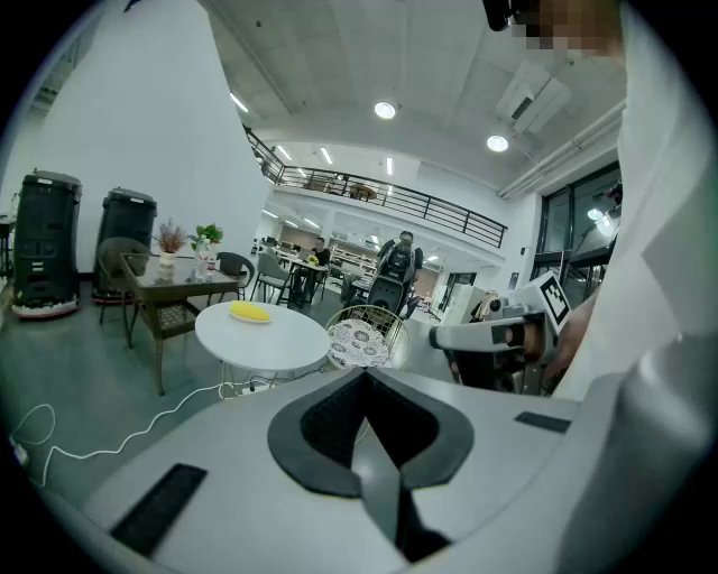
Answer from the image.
Q1. Less than 700 centimetres between the lens and the surface at (330, 205)? Return a boolean.
A1. true

Q2. Could you work out the distance between the corn cob at (249, 313) and the table at (282, 342)? Roughly is fine. Write numbers in words.
A2. nineteen centimetres

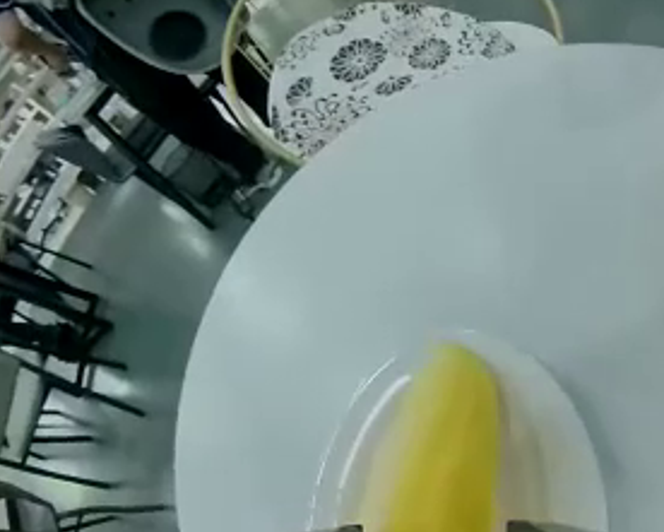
Q3. Less than 8 centimetres between the lens and the plate at (571, 451)? Return a boolean.
A3. false

Q4. Could you work out the distance between the surface at (419, 46) and the surface at (109, 388)? Roughly is fine. Write numbers in words.
A4. one hundred ninety-six centimetres

